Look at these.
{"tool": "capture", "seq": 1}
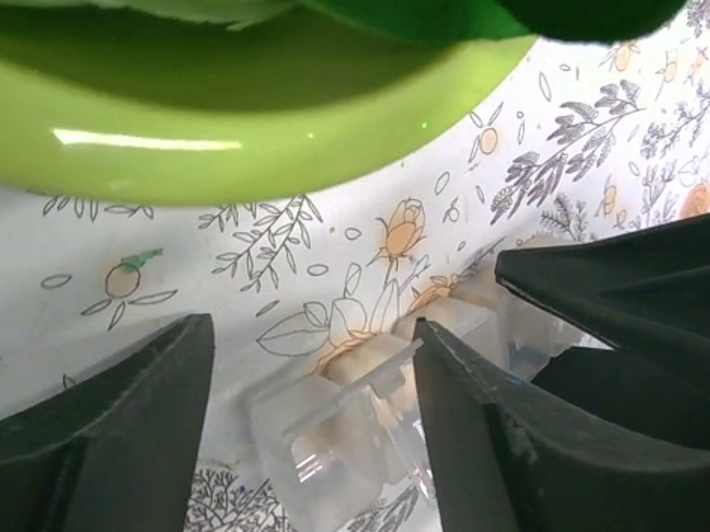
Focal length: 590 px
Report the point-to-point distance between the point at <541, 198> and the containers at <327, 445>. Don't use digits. thirteen centimetres
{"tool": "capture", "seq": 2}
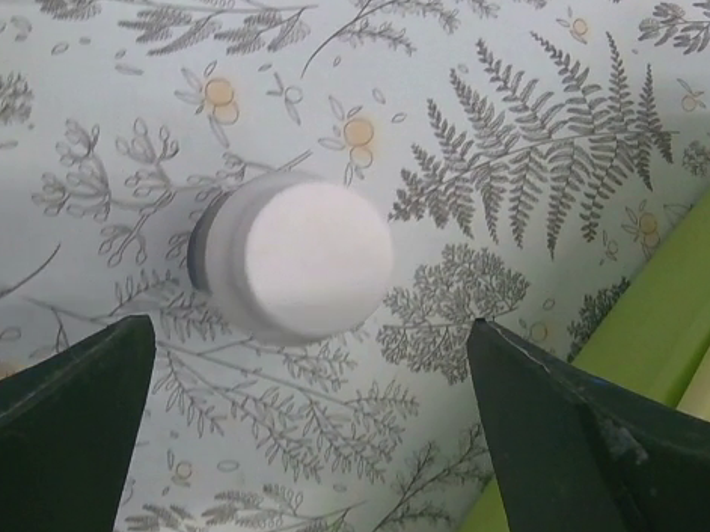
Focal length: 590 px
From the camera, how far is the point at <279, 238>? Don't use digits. fourteen centimetres
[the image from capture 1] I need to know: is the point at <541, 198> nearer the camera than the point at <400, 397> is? no
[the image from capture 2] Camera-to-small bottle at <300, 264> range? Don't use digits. fourteen centimetres
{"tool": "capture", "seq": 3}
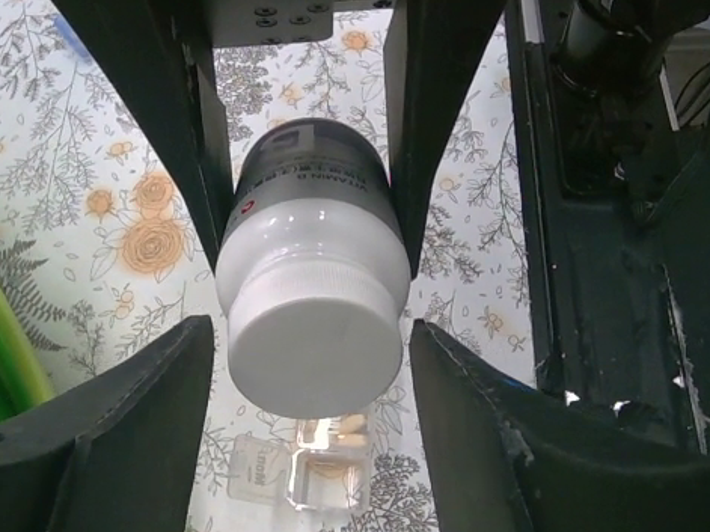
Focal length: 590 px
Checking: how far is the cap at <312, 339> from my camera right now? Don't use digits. thirteen centimetres
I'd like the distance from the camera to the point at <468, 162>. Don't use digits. thirty-nine centimetres
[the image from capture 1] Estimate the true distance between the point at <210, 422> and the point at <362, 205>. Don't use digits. eight centimetres
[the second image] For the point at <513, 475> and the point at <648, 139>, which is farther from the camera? the point at <648, 139>
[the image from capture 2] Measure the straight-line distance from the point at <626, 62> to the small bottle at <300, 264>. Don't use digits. twenty-three centimetres
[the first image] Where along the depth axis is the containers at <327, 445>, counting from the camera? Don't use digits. eighteen centimetres
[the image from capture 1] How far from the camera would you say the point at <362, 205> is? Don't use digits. eighteen centimetres
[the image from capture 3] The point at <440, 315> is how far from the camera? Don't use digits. thirty-four centimetres
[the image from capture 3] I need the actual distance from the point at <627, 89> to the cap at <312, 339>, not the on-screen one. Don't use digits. thirty-four centimetres
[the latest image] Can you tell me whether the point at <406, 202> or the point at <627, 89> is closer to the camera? the point at <406, 202>
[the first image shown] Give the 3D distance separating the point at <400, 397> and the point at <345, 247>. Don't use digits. five centimetres
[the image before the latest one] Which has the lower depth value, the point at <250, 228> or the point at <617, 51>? the point at <250, 228>
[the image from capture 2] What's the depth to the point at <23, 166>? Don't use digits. twenty centimetres
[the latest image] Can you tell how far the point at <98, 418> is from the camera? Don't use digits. eight centimetres
